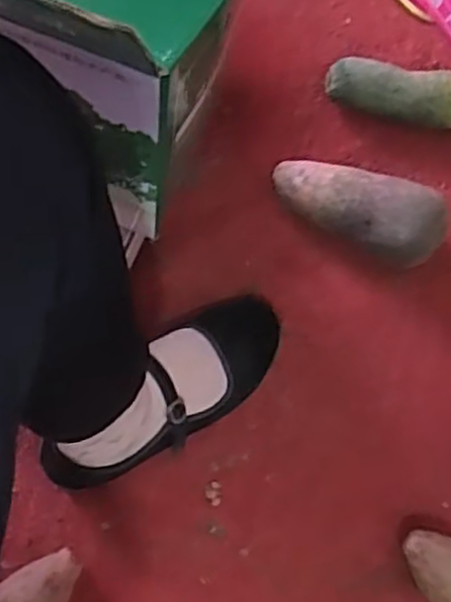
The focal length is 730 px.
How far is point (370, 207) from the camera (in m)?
0.661
